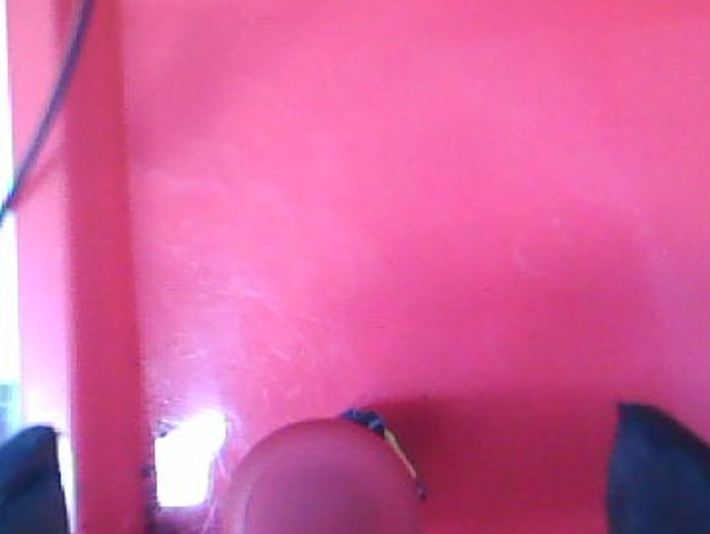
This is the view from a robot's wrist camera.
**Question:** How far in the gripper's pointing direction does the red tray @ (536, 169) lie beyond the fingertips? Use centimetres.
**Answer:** 16.0 centimetres.

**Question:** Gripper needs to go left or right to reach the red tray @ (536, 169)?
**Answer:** Right.

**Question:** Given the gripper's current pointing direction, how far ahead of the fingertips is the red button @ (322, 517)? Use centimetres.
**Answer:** 5.3 centimetres.

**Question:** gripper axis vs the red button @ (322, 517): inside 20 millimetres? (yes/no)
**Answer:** No.

